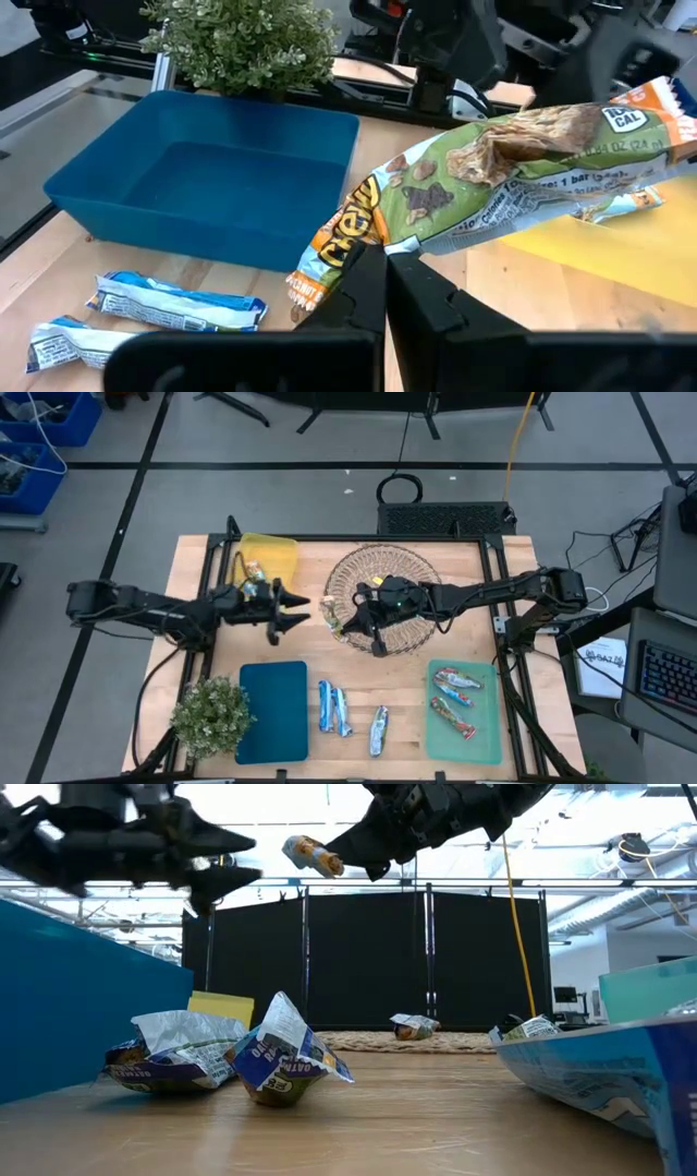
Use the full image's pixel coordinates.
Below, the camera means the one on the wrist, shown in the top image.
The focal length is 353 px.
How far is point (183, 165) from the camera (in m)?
0.424
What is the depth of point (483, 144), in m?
0.105
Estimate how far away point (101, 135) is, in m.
0.343
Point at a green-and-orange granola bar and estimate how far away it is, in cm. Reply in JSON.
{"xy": [512, 173], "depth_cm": 10.0}
